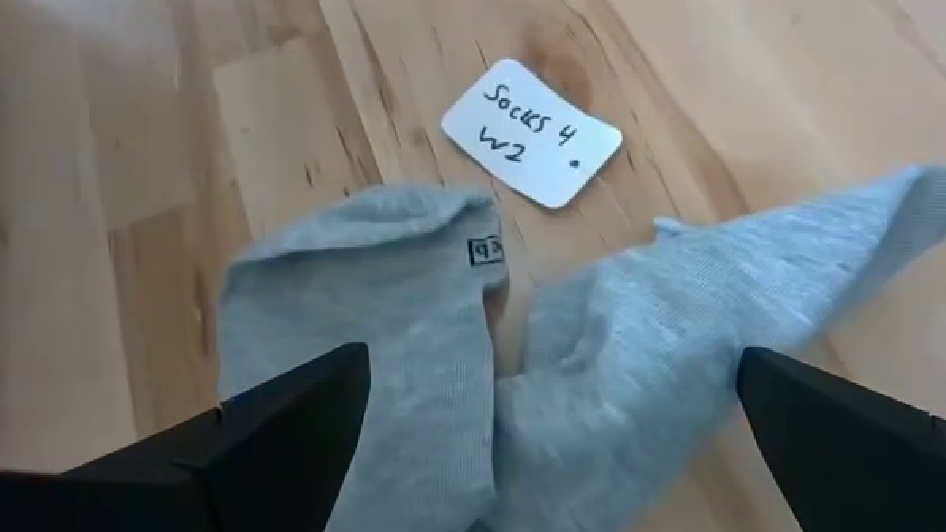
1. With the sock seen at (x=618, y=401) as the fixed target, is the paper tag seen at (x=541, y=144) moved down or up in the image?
down
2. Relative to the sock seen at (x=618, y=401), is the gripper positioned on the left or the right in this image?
left
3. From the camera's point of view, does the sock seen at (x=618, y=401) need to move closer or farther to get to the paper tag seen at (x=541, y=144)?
farther
